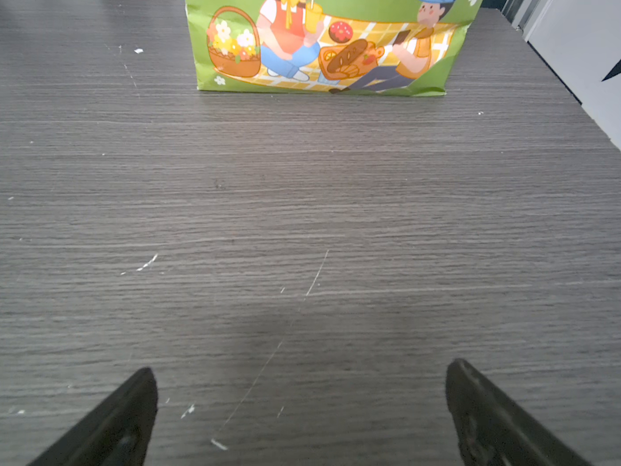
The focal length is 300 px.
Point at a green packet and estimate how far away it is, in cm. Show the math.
Position in the image: (332, 14)
Endpoints: (187, 14), (475, 14)
Span in the image = 475 - 187 = 288 px
Actual span ≈ 20.0 cm
Depth = focal length · actual span / span in the image = 300 · 20.0 / 288 = 20.8 cm
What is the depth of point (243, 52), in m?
0.221
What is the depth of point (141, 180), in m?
0.195
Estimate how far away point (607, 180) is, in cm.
21.3
